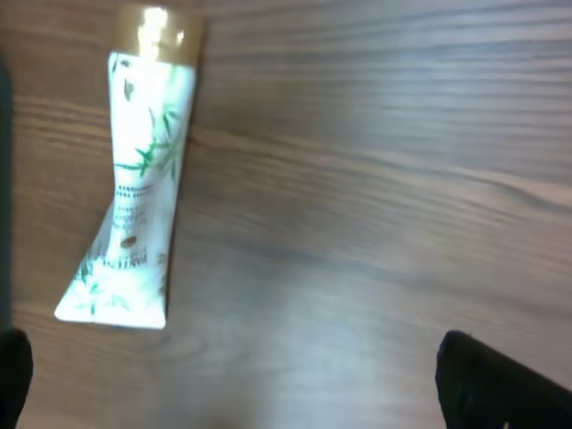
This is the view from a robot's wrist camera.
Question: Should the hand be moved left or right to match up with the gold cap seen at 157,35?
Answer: left

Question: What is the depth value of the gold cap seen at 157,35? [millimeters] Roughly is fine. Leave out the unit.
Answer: 193

